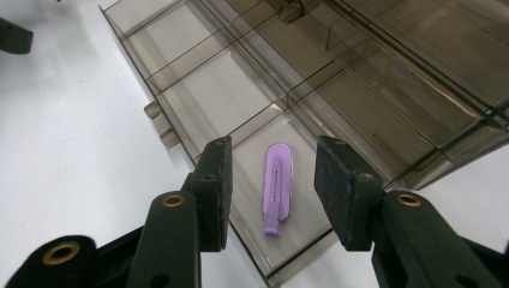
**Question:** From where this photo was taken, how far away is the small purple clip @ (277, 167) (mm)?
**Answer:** 148 millimeters.

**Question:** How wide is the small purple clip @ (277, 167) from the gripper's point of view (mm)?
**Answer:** 15 millimeters.

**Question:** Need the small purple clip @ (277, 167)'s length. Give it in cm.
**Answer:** 5.2 centimeters.

